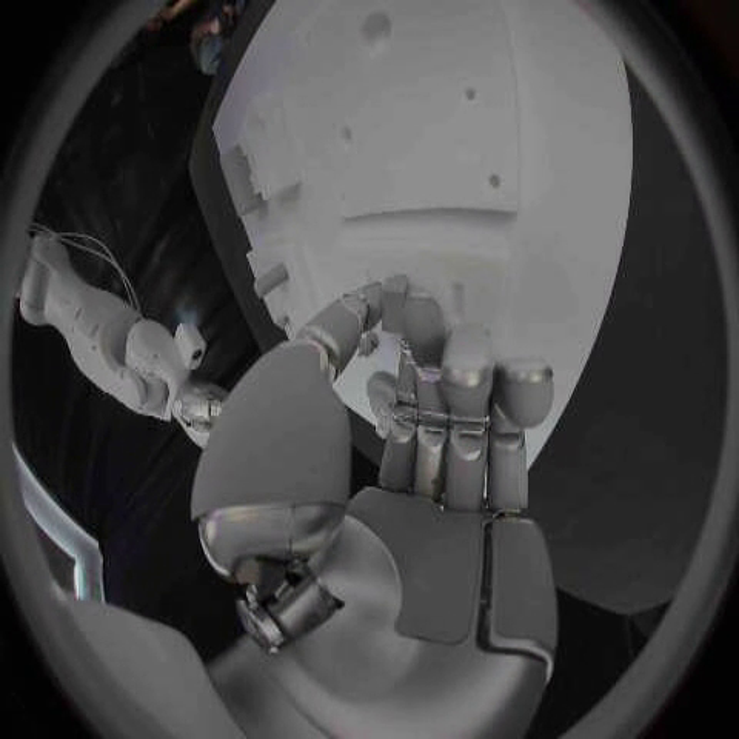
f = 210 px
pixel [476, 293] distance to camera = 100 mm
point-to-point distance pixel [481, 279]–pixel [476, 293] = 7 mm
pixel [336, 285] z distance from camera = 180 mm
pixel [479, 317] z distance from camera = 106 mm
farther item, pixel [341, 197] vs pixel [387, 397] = pixel [387, 397]
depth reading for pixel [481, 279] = 95 mm
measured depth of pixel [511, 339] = 104 mm
